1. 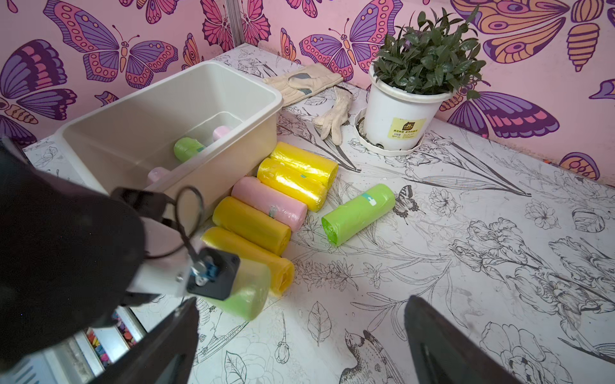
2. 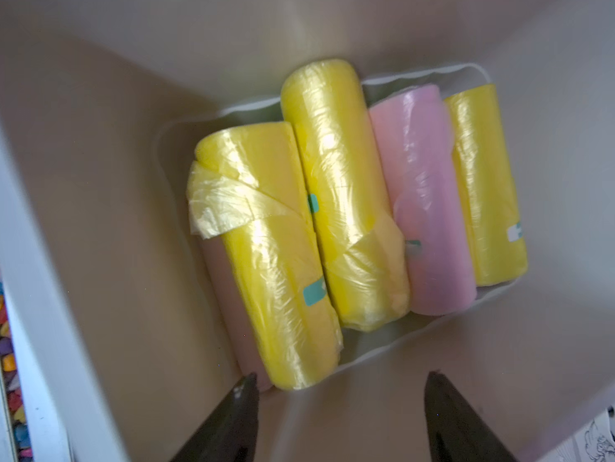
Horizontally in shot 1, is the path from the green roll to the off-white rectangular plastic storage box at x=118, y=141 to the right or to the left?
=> left
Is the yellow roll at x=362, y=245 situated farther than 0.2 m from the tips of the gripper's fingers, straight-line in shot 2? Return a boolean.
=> false
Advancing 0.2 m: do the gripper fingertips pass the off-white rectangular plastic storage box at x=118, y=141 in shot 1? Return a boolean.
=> false
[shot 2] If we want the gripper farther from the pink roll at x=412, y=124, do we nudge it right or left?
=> left
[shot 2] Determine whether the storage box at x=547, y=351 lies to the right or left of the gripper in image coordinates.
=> right
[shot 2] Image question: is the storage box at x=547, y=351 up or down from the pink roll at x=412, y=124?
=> down
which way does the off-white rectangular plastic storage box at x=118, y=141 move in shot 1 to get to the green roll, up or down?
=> down
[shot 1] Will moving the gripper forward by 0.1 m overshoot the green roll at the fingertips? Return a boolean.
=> false
